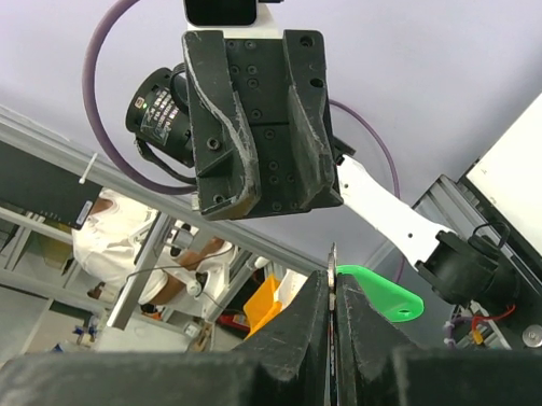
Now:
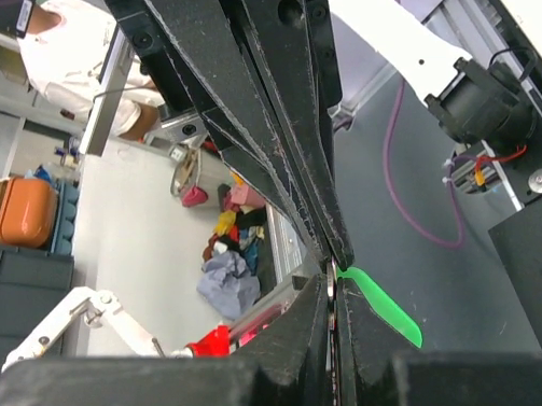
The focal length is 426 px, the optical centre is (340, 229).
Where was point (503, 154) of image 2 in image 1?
[496, 313]
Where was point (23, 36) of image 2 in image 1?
[79, 227]
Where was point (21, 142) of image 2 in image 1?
[44, 322]
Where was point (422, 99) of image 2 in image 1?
[414, 266]
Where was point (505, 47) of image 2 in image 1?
[485, 222]
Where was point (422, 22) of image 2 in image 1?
[413, 206]
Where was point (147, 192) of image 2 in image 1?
hidden
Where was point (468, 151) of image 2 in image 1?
[463, 312]
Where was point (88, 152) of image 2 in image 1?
[114, 324]
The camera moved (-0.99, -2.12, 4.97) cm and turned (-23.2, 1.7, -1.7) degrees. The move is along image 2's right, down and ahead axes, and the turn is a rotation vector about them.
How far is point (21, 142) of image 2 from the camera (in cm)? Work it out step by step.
In image 1: (44, 322)
Lens distortion: too large to triangulate
Depth ~ 251.1 cm
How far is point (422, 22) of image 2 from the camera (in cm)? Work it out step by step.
In image 1: (413, 206)
Lens distortion: small
With the camera's turn undone = (413, 206) rotated by (23.2, -1.7, 1.7) degrees = (411, 22)
Disparity in x = 411 - 422 = -11 px
Pixels from centre = 411 - 340 = 71 px
Depth = (focal length * move right - pixels from centre * move ahead) / disparity = (426 * (-0.99) - 71 * 4.97) / (-11) = (-421.74 - 352.87) / (-11) = -774.61 / (-11) = 70.4 cm
